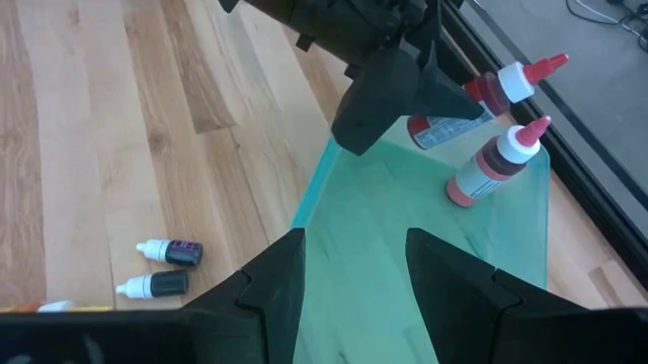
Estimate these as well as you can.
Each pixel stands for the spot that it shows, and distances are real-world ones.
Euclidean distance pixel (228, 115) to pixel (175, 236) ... 132 mm
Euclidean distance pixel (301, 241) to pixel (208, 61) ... 335 mm
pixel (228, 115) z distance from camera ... 336 mm
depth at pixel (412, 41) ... 251 mm
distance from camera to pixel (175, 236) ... 272 mm
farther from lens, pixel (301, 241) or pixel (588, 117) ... pixel (588, 117)
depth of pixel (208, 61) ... 365 mm
